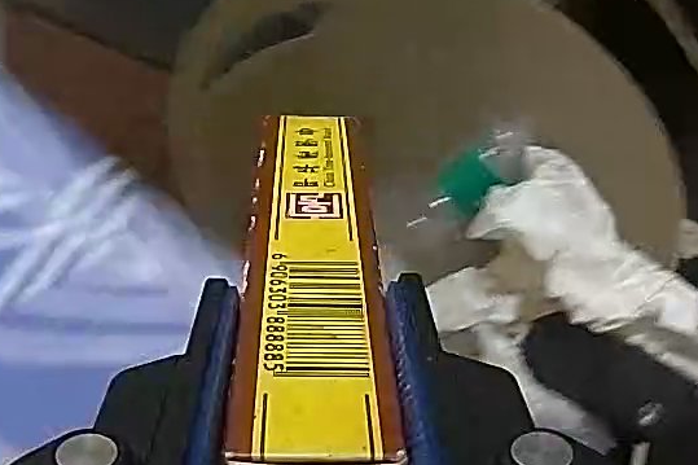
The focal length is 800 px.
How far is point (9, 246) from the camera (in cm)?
22.1
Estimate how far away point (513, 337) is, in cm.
18.2
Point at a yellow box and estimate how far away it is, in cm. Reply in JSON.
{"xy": [316, 283], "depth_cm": 10.7}
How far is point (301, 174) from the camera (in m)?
0.134
